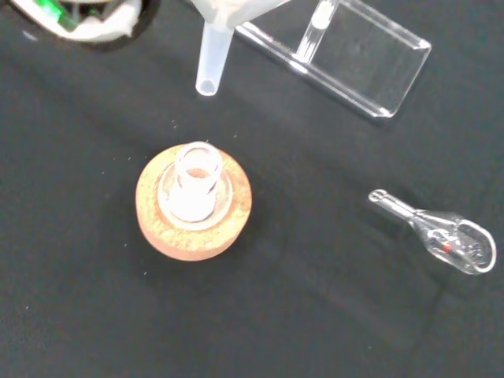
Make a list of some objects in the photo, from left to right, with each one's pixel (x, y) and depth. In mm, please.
round cork stand: [176, 242]; 317 mm
clear plastic tray: [353, 52]; 441 mm
clear glass flask: [453, 239]; 378 mm

